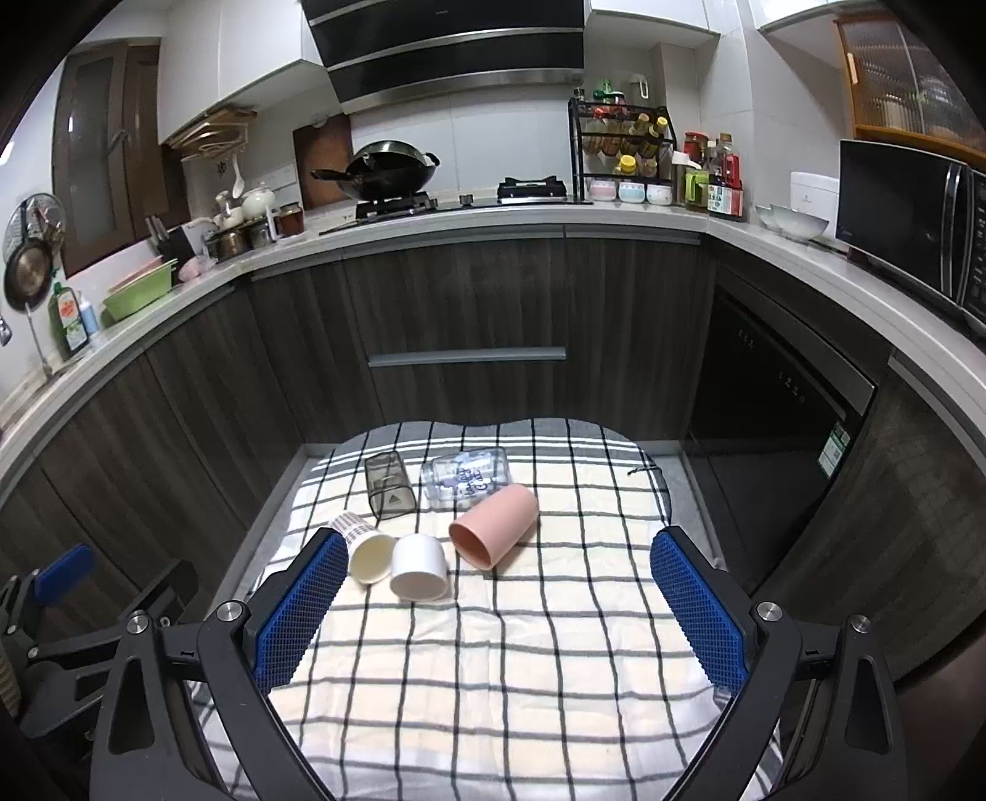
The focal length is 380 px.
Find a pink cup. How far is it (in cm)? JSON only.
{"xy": [494, 524], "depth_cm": 43.9}
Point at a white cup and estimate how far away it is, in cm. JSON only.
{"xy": [419, 569], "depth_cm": 39.2}
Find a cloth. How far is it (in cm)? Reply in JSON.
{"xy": [553, 677], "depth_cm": 33.5}
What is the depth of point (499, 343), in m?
1.04
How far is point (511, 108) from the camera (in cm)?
103.1
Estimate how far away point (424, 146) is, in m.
1.14
